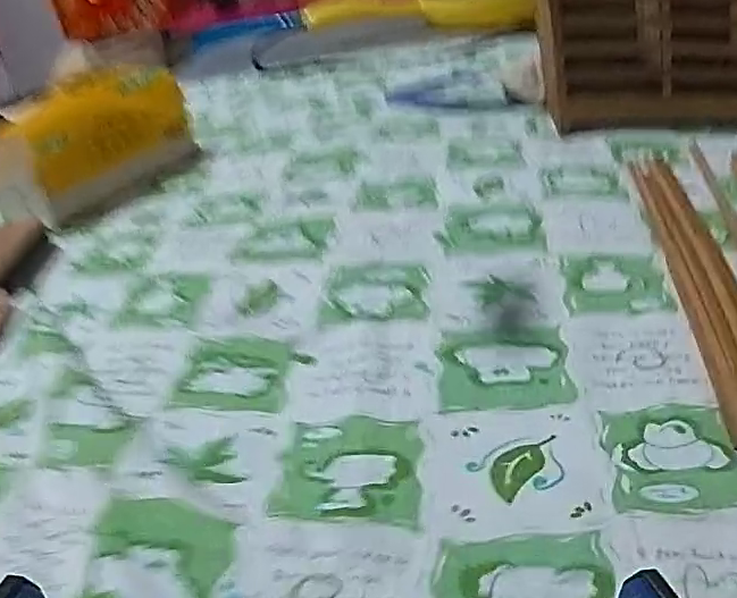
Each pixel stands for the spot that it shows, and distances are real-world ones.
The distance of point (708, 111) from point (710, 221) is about 13.4 cm.
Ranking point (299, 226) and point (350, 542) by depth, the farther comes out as point (299, 226).
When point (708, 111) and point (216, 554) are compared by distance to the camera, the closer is point (216, 554).
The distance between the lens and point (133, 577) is 16.7 cm.
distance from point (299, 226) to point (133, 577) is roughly 20.6 cm
